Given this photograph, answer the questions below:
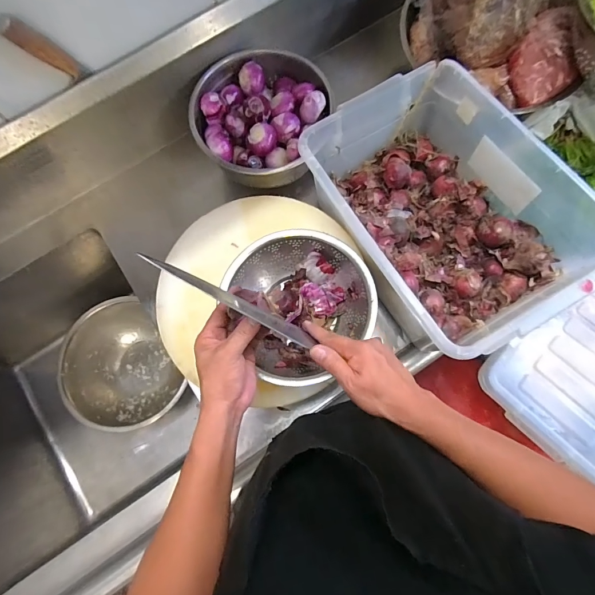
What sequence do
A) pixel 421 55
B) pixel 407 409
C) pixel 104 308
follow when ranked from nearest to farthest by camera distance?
pixel 407 409 → pixel 421 55 → pixel 104 308

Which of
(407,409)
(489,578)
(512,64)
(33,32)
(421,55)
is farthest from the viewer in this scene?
(421,55)

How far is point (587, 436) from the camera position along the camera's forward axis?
0.672m

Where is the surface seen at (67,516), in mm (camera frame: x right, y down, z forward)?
(-570, 543, 847)

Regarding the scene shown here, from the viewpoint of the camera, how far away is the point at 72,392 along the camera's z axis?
84.7 centimetres

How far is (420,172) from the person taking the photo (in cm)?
65.5

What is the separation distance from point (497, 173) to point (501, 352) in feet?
1.216

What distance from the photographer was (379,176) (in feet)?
2.115

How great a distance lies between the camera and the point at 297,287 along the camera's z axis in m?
0.572

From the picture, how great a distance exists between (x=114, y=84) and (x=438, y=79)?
55.4 cm

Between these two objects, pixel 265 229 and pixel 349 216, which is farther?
pixel 265 229

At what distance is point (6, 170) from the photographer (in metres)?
0.573

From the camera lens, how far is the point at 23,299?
3.124 ft

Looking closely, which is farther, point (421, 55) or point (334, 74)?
point (334, 74)

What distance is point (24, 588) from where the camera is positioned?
572 mm

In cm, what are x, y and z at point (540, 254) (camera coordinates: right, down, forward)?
(37.6, -6.7, 52.8)

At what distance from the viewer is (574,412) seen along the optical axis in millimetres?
688

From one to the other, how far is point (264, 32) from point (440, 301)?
23.45 inches

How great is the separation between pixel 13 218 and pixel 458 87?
83.0 cm

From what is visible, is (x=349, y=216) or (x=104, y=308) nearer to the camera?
(x=349, y=216)

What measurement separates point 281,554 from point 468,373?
0.773 meters

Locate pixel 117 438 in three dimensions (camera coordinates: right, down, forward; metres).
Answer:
(-0.519, 0.406, 0.986)

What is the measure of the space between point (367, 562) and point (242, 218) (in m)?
0.510
